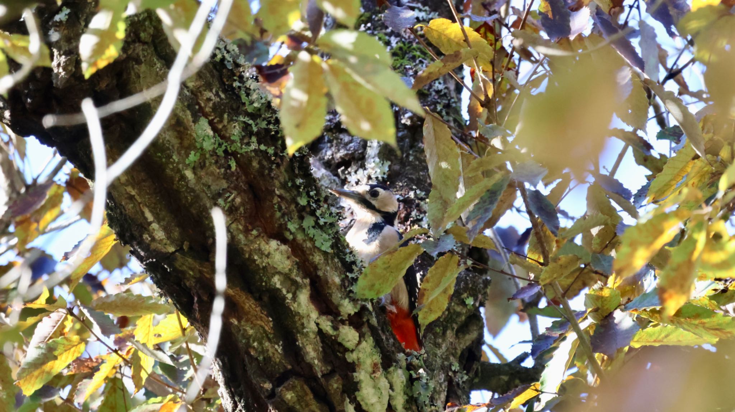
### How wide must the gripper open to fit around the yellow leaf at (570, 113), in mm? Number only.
55

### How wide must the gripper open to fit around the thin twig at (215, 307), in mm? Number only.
9

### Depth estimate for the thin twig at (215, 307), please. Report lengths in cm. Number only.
71.4

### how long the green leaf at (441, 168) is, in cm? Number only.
9.1

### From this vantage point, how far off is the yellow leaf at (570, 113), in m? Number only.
0.600

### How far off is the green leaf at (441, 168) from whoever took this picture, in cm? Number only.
74.7

